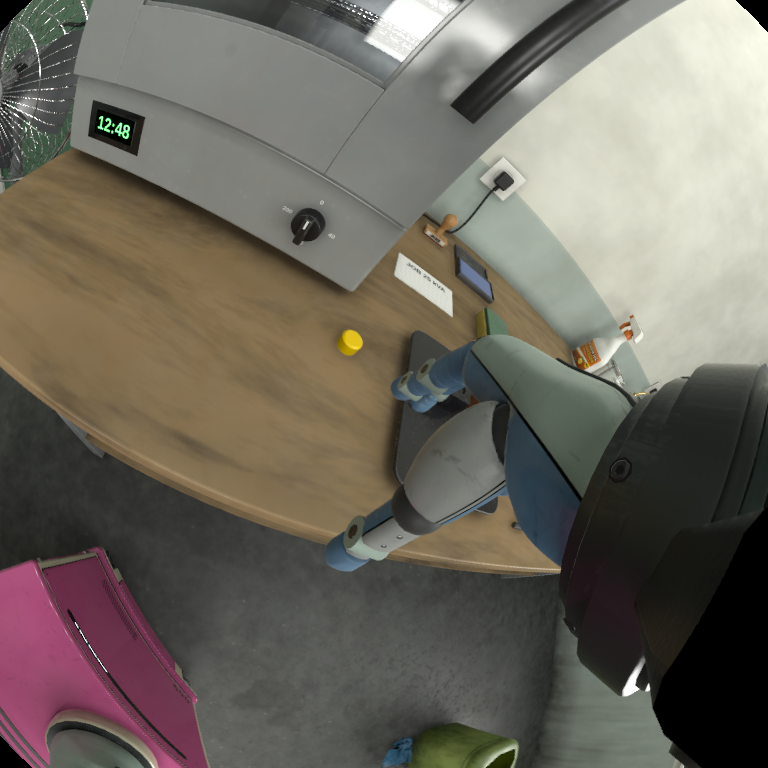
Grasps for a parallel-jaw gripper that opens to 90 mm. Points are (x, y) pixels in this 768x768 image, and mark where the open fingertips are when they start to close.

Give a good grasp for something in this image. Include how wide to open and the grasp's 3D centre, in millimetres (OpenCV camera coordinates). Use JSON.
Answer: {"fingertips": [[332, 330], [362, 359]], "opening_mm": 47, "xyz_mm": [-41, -44, 351]}

